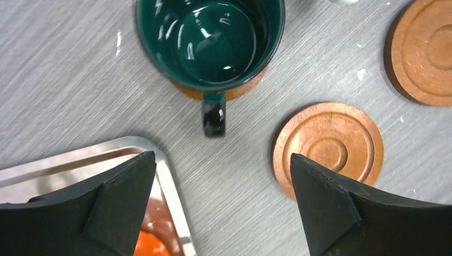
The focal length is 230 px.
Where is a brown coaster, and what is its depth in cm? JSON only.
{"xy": [330, 133], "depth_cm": 22.5}
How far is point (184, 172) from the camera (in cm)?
24.4
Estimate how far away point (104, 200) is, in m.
0.088
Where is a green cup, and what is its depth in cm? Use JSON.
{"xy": [211, 39], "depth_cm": 21.7}
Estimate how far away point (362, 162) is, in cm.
22.9
